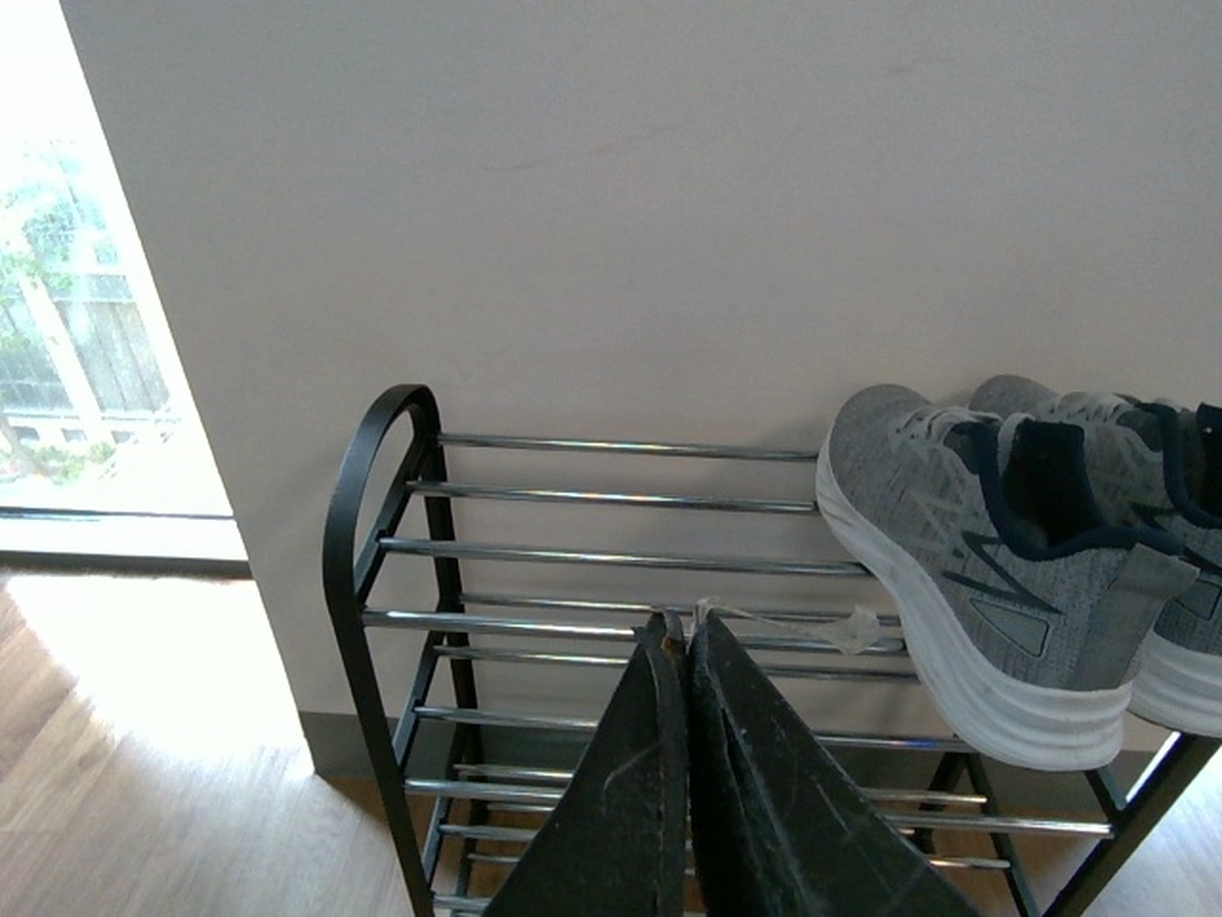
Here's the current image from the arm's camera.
- Width across the grey shoe located at [1028, 600], please. Report lengths in millimetres.
- approx. 107mm
- How far back from the lens is the grey shoe located at [1028, 600], in millimetres?
- approx. 298mm
